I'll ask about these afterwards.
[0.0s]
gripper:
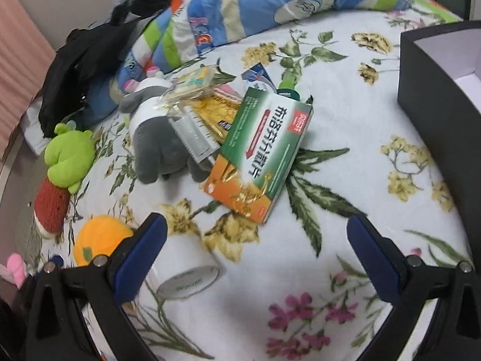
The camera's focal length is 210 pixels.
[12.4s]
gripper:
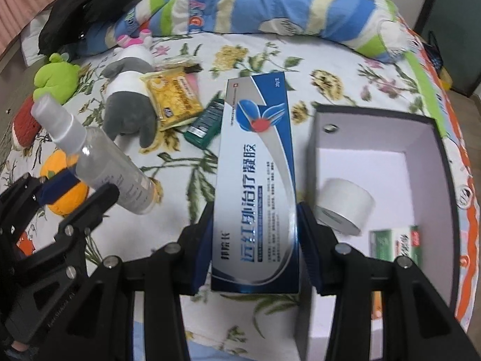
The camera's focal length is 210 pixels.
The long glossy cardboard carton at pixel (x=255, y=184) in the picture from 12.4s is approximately 4 cm in width.
